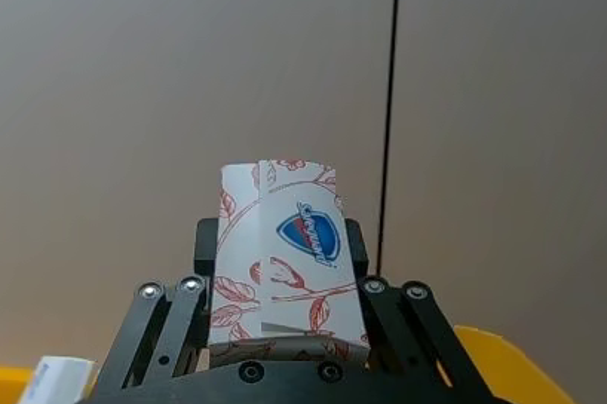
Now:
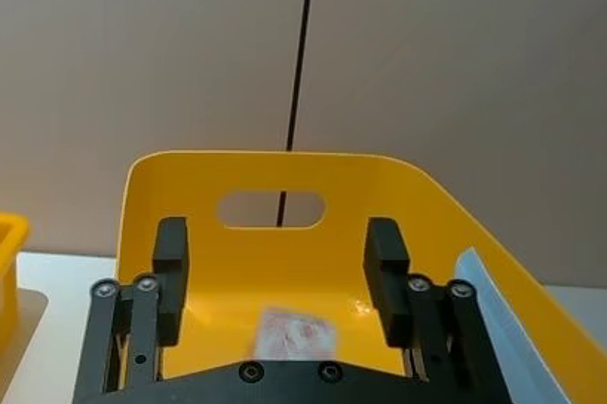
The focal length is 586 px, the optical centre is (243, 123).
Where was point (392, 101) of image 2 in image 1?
[470, 270]
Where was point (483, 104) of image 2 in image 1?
[562, 271]
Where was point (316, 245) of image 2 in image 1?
out of view
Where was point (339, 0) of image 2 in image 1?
[411, 178]
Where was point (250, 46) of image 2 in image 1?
hidden
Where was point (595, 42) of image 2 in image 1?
out of view
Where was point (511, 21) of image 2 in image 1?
[578, 191]
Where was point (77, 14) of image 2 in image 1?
[180, 196]
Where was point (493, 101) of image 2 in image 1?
[572, 268]
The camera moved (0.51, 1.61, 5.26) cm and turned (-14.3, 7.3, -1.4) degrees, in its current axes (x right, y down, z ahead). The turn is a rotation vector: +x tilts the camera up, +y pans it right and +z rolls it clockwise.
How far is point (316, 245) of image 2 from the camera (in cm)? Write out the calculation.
Same point in image 1: out of view, so can't triangulate
Depth by eye ≈ 42.9 cm
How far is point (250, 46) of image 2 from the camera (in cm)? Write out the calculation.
Same point in image 1: hidden, so can't triangulate
Depth by eye ≈ 41.4 cm
